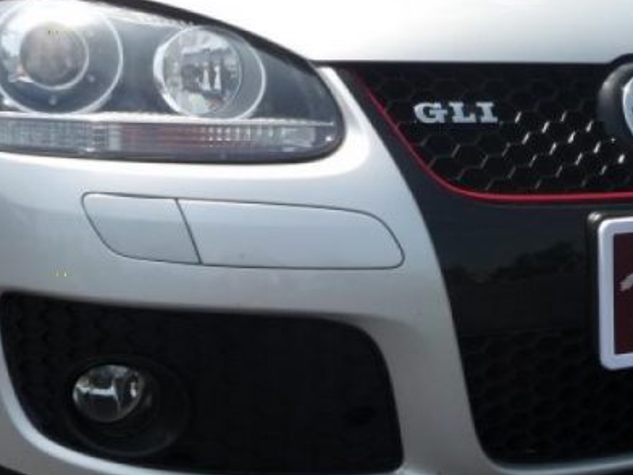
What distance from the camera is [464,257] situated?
5.04 ft

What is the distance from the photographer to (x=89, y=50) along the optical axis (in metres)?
1.63

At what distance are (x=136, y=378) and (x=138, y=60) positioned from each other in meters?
0.43

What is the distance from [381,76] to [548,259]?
337 mm

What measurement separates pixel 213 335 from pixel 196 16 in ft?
1.47

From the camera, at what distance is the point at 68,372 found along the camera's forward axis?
1561mm

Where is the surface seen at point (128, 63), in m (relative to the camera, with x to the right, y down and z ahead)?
(-0.26, -0.24, 1.63)

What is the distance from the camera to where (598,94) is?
1.70 meters

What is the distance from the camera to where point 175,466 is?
1.58 meters

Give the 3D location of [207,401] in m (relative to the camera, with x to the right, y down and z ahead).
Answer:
(-0.14, 0.21, 1.56)

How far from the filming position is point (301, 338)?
1.53m

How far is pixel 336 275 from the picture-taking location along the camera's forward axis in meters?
1.49

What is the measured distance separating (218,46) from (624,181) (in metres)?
0.60

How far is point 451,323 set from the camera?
1.53 m

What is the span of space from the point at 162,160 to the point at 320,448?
1.43ft

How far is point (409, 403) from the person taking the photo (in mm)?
1561

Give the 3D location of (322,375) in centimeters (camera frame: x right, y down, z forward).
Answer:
(1, 18, 155)

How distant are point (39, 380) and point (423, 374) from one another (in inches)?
19.9
